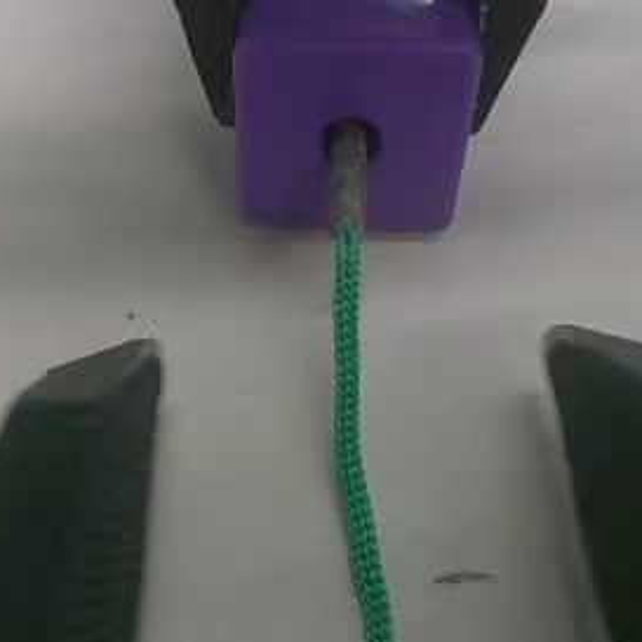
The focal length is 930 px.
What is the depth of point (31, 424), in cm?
7.2
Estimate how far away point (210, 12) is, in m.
0.11
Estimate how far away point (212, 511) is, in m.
0.10
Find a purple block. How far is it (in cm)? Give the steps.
Pixel: (358, 29)
Edge pixels: (233, 79), (475, 88)
Span in the image = √((475 − 233)² + (88 − 79)²) = 242 px
Real span ≈ 2.8 cm
Depth = focal length × real span / span in the image = 930 × 2.8 / 242 = 10.8 cm
